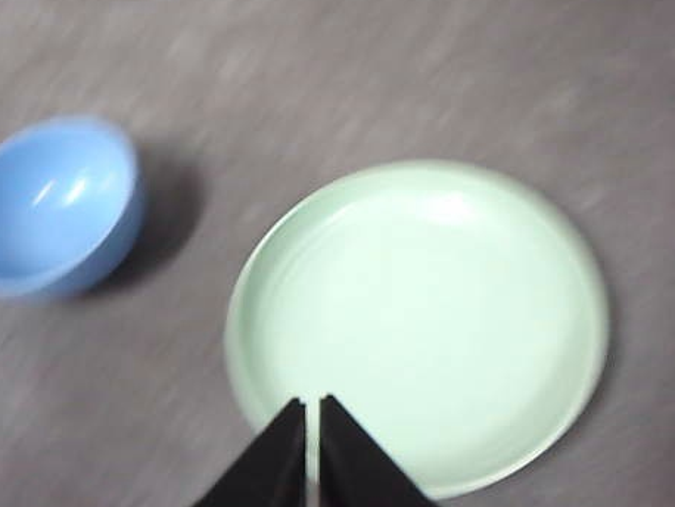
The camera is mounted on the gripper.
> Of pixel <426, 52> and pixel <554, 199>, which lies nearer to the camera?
pixel <554, 199>
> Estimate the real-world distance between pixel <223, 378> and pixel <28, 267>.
~16.3 cm
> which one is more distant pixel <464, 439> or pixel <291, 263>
pixel <291, 263>
